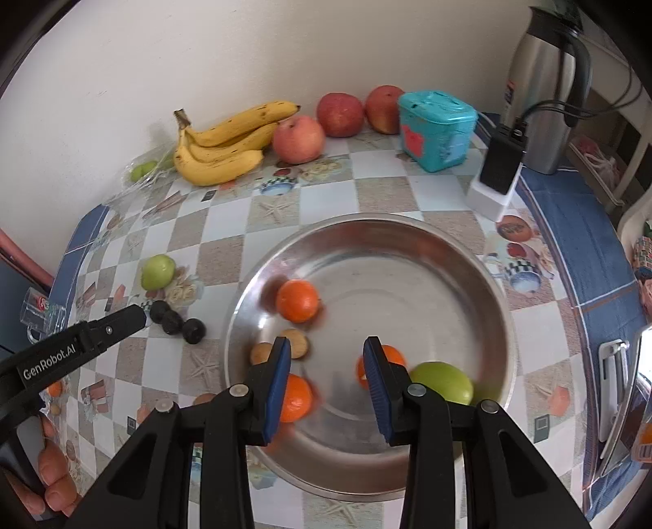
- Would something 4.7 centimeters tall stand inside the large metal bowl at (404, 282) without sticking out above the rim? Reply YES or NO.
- NO
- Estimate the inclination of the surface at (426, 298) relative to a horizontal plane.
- 5 deg
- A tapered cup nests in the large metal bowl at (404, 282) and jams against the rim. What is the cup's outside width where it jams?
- 22.2 centimeters
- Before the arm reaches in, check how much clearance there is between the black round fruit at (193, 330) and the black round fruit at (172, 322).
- 1.3 centimeters
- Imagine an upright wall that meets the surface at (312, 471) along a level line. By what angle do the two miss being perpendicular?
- 62 deg
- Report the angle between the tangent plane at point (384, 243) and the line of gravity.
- 34 deg
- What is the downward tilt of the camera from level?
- 59 deg
